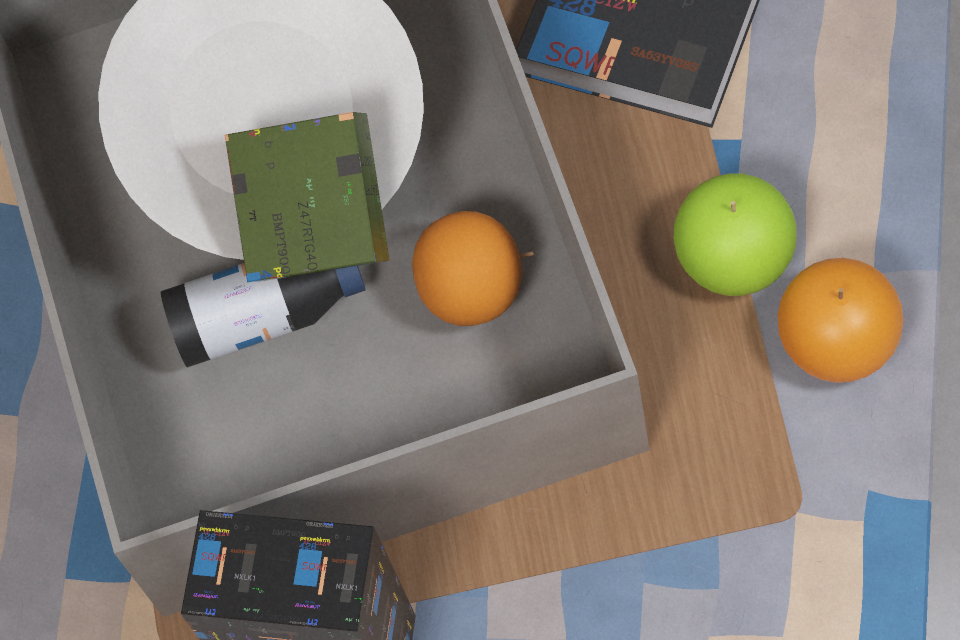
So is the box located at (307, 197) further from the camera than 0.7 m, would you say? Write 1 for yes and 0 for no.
1
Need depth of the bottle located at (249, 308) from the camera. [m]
It's roughly 1.57 m from the lens.
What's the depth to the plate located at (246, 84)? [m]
Roughly 1.57 m.
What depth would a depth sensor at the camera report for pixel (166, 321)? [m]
I'd say 1.62 m.
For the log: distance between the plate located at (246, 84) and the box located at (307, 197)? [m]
I'd say 0.11 m.
